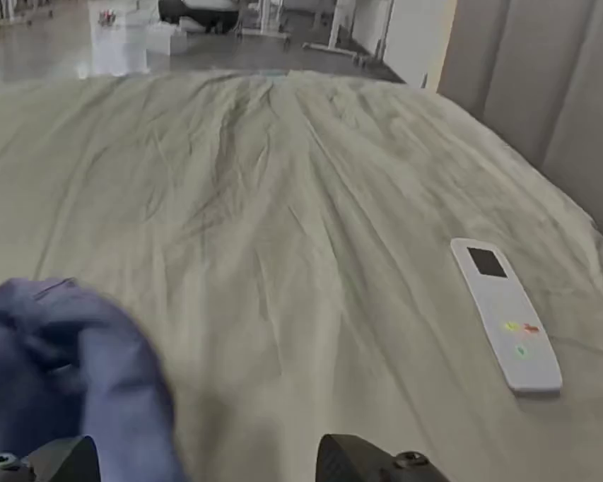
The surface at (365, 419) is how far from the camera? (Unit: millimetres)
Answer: 206
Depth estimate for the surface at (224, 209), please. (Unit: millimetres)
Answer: 329
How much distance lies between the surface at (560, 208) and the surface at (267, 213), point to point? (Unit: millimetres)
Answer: 383
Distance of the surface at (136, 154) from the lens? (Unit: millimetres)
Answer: 382
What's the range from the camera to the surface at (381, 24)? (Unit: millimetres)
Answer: 2997
